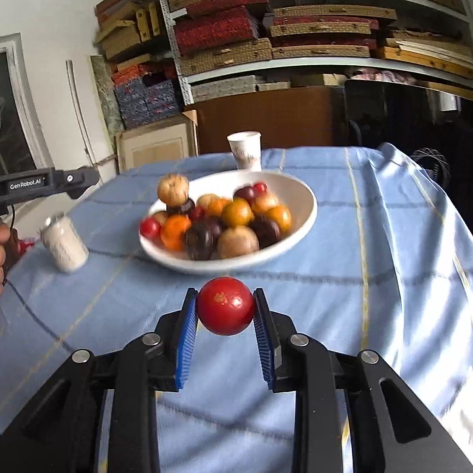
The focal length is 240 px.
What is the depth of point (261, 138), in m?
1.256
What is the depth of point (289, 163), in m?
0.521
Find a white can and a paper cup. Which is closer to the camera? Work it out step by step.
White can: pixel (65, 244), depth ≈ 31.4 cm
Paper cup: pixel (245, 151), depth ≈ 48.4 cm
Depths: 31.4 < 48.4
Answer: white can
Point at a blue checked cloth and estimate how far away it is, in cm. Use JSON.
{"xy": [398, 281], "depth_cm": 18.7}
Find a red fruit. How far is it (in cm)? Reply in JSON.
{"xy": [226, 311], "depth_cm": 10.8}
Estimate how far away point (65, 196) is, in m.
1.247
